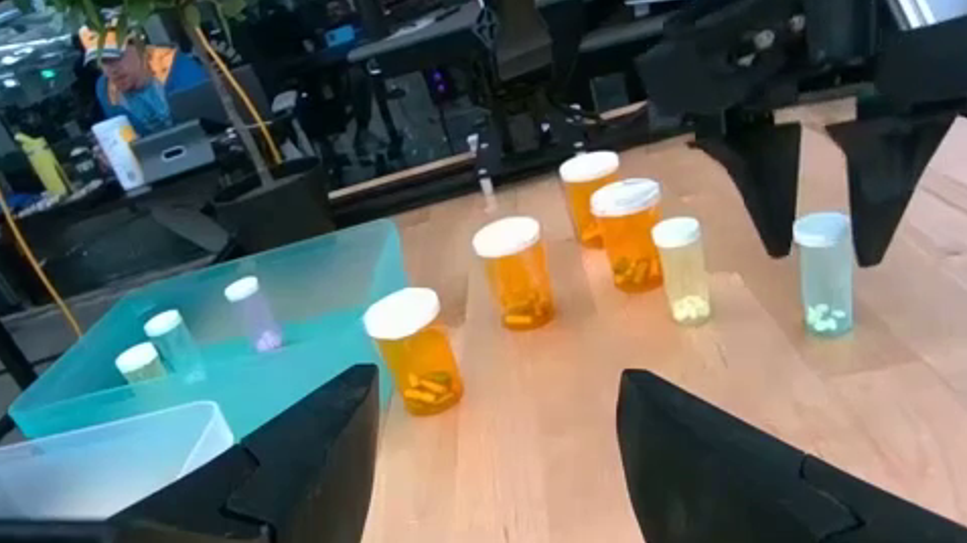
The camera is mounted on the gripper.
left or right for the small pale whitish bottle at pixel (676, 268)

Right

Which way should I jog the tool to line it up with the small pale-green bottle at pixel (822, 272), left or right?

Right

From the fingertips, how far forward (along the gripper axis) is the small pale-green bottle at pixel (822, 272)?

217 mm

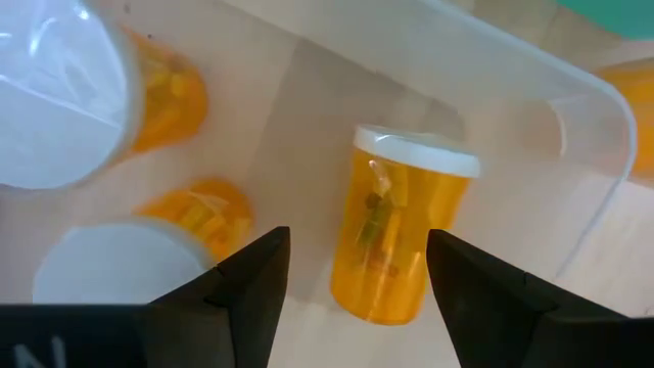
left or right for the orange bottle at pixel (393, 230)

Right

